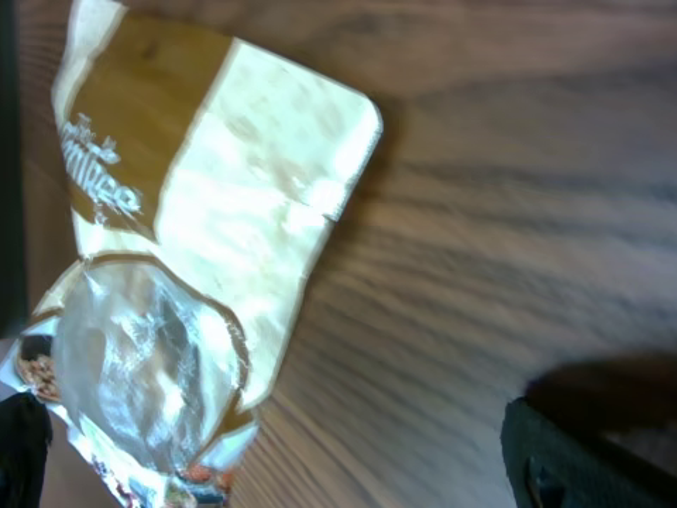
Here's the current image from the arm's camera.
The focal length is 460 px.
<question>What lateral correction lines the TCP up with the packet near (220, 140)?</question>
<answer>Roughly 1.6 cm left.</answer>
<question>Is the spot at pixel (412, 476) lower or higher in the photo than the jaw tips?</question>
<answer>In the photo, the spot at pixel (412, 476) appears lower than the jaw tips.</answer>
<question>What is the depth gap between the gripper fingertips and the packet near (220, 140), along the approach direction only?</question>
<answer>4.0 cm in the pointing direction.</answer>
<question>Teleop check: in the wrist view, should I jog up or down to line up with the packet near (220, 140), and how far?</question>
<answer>A correction of 5.0 cm up.</answer>
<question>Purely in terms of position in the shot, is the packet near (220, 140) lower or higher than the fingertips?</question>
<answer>The packet near (220, 140) is higher in the shot.</answer>
